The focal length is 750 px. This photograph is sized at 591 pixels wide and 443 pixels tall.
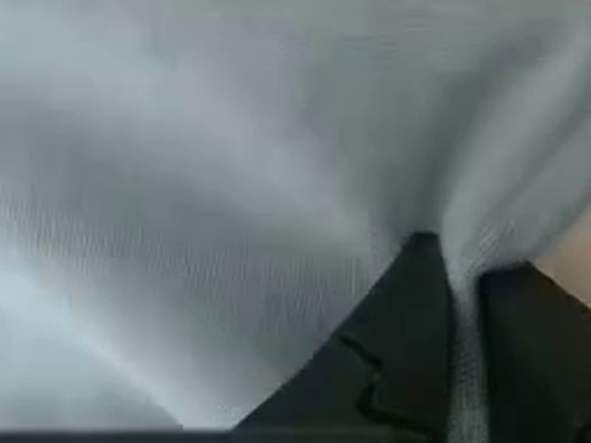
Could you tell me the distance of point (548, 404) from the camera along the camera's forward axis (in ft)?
0.221

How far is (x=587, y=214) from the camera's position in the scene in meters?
0.103

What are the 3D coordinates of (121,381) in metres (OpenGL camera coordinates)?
(-0.028, -0.026, -0.133)

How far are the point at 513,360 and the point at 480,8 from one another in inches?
1.96

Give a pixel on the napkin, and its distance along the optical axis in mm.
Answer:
(61, 135), 128 mm

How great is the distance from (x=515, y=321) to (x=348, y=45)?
50 mm

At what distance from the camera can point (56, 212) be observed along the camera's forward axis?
130 mm

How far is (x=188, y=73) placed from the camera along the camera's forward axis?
0.118m

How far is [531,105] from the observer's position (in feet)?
0.328

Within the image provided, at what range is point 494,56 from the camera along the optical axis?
0.331 feet

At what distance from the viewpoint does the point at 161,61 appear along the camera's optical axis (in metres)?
0.119

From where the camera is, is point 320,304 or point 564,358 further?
point 320,304

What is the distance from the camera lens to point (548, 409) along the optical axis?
6.8 centimetres

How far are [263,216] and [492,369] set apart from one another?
4.7cm

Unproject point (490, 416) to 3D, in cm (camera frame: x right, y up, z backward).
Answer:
(2.4, -2.4, -9.1)

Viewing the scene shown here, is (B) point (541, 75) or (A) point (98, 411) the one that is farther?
(A) point (98, 411)

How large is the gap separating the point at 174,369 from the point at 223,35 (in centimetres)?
5.5

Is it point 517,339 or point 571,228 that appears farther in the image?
point 571,228
